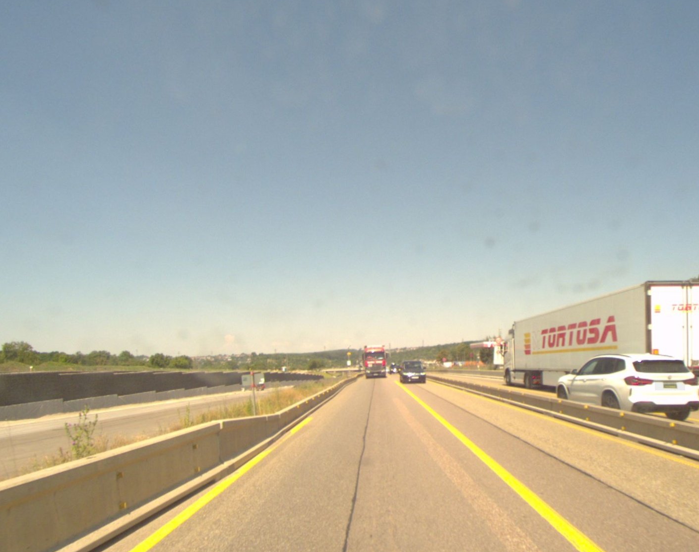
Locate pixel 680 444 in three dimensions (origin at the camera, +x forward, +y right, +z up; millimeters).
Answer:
(6145, 5103, -2524)

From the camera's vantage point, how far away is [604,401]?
10.3 m

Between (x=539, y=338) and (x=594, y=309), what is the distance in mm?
5969

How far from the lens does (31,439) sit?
25.9 metres

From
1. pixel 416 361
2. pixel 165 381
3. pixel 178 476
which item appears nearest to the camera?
pixel 178 476

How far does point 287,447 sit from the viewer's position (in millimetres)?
9074

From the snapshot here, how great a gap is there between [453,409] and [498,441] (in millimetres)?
6405

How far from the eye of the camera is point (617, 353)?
14.9 metres

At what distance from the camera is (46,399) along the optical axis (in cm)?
4841

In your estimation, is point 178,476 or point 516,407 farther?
point 516,407

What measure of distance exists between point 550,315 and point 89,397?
54.0 m

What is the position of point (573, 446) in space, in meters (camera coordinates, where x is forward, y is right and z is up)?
(8.02, 4.41, -3.27)

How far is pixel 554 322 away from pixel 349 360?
27.0 meters

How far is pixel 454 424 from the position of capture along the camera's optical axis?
11391mm

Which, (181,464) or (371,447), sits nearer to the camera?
(181,464)

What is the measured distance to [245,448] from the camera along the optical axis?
757 cm

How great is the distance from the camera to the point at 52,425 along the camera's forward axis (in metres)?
34.6

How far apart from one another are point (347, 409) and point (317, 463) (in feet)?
29.5

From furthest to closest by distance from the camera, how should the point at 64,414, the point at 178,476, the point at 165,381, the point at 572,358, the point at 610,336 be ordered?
the point at 165,381, the point at 64,414, the point at 572,358, the point at 610,336, the point at 178,476

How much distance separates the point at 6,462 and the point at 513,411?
65.3ft

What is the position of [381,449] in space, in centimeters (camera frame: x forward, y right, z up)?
(844, 64, -340)

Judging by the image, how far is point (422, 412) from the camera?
14.2 metres

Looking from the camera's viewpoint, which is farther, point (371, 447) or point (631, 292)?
point (631, 292)
